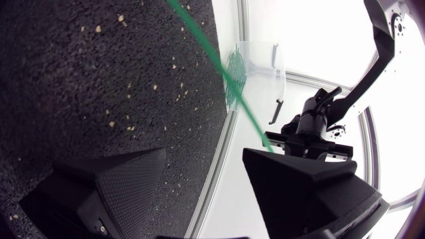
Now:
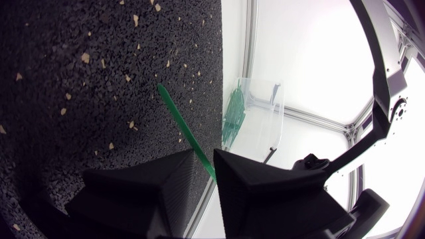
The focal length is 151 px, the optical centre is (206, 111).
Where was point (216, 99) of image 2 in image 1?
[213, 48]
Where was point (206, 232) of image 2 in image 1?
[221, 208]
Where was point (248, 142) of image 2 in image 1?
[252, 100]
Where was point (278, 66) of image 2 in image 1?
[273, 31]
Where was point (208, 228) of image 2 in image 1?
[222, 203]
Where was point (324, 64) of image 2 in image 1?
[318, 25]
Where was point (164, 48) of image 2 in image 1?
out of view
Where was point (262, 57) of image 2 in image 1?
[256, 24]
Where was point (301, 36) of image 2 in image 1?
out of view
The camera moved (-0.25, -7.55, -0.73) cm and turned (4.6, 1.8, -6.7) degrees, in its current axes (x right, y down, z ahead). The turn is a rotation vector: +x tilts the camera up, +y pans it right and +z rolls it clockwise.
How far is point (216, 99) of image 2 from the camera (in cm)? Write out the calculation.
In image 1: (213, 48)
Lens distortion: too large to triangulate
Depth: about 29.7 cm
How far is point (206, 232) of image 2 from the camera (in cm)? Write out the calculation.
In image 1: (221, 208)
Lens distortion: too large to triangulate
Depth: about 44.5 cm
